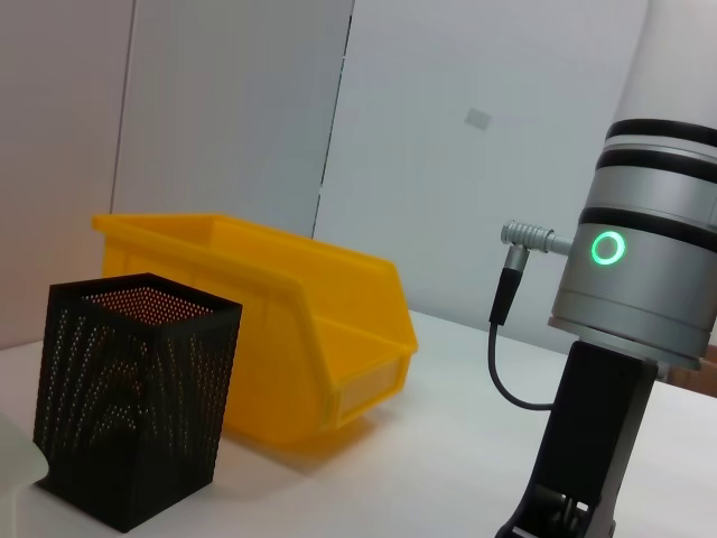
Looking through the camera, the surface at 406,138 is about 92 centimeters away.
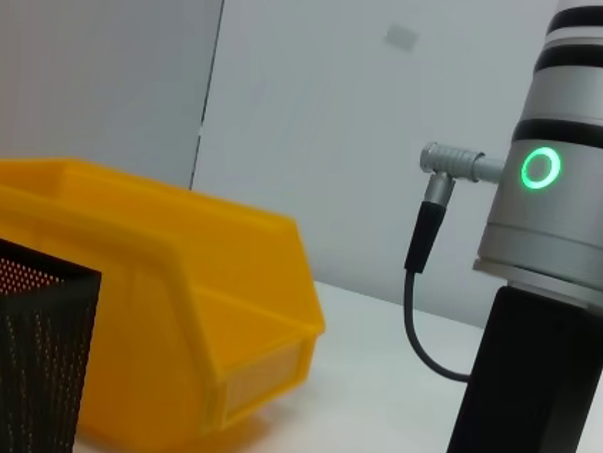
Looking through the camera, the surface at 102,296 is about 44 centimeters away.
